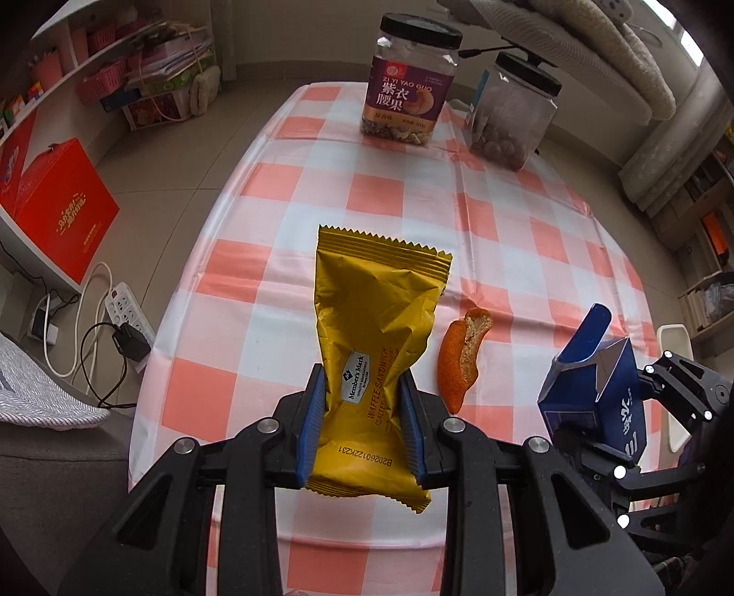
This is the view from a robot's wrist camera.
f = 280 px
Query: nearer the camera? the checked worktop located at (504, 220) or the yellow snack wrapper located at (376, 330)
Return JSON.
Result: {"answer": "yellow snack wrapper"}
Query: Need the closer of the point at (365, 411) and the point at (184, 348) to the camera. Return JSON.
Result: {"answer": "point at (365, 411)"}
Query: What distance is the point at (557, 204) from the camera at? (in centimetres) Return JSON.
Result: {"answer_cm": 32.1}
